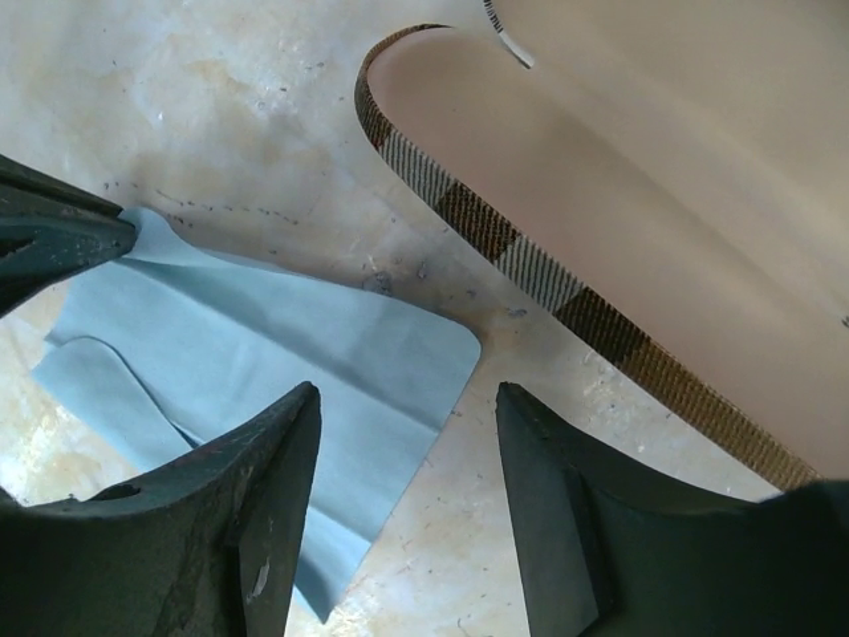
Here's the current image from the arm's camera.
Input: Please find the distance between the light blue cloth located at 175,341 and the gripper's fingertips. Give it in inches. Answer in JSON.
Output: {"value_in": 3.4}
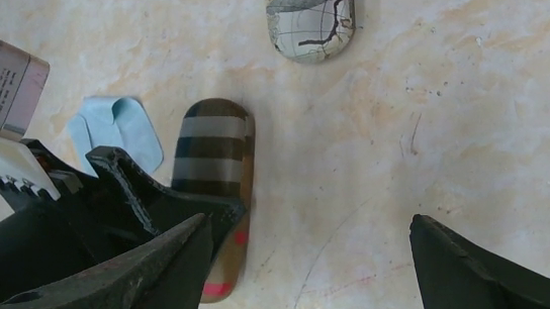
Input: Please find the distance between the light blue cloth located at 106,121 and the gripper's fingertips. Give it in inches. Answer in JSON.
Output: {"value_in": 14.0}
